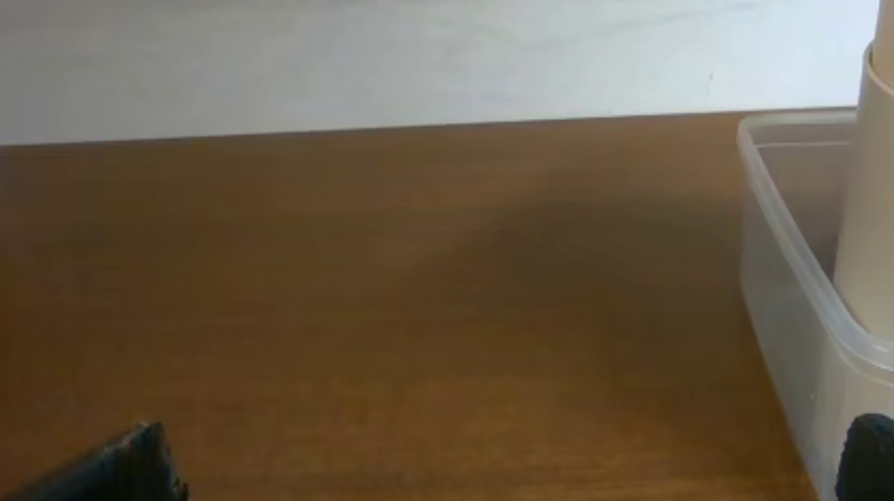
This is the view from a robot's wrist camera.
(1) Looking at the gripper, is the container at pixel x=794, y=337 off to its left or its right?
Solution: right
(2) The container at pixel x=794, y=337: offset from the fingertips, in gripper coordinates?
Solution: right by 0.112 m; down by 0.096 m; forward by 0.156 m
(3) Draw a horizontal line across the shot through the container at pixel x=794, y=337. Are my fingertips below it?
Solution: yes
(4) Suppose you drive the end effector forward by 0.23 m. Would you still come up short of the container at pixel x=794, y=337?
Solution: no
